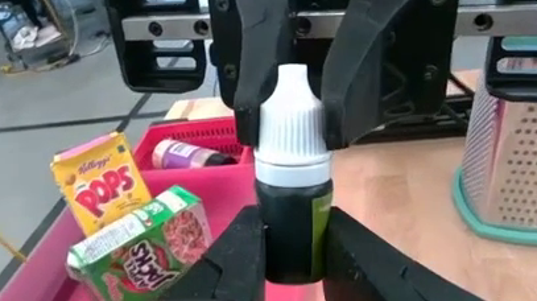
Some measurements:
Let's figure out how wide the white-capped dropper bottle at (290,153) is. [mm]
16 millimeters.
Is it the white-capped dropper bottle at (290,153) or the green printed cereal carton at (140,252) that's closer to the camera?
The white-capped dropper bottle.
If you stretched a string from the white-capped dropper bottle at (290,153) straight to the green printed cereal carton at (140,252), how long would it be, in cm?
32.1 centimeters.
